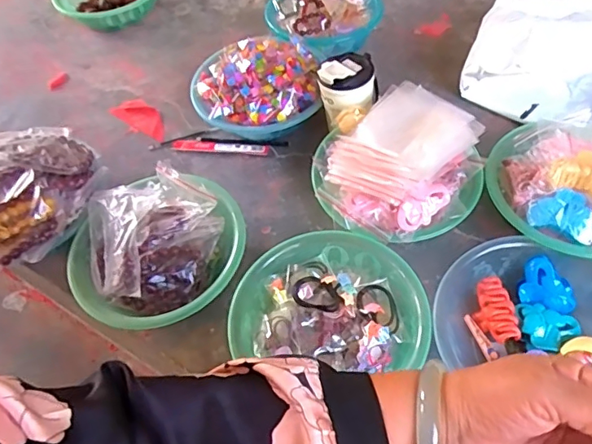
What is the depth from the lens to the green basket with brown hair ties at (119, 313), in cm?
70.3
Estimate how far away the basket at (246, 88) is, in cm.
86.6
